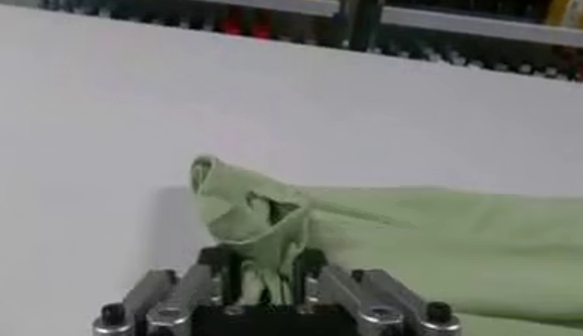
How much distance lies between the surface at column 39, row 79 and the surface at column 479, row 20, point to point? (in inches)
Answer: 45.2in
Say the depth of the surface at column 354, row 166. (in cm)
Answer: 36.0cm
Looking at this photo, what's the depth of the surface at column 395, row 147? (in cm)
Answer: 39.5cm
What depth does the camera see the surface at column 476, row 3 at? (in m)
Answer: 1.298m
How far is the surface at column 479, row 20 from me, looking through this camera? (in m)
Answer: 1.270m
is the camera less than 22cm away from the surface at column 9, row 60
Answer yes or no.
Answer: No
